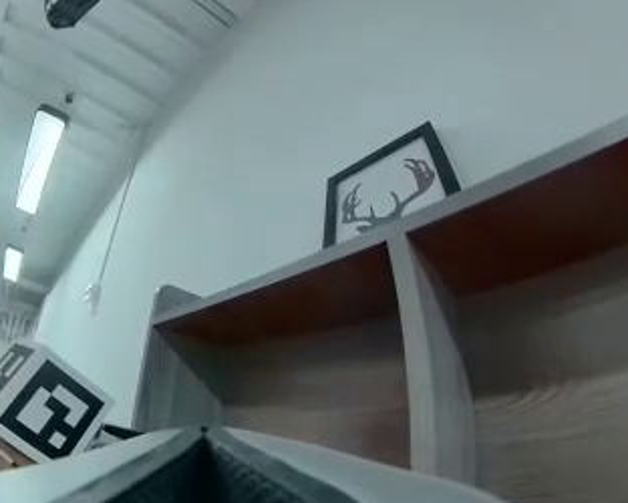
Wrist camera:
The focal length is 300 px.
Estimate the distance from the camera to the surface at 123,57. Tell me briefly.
1392 mm.
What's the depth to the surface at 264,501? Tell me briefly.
68 mm, roughly.
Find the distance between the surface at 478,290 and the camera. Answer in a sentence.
That's 263 mm.
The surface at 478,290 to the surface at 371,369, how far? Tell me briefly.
Approximately 120 mm.
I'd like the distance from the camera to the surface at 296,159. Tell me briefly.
Around 531 mm.
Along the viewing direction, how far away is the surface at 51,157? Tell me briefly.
1425 mm from the camera.
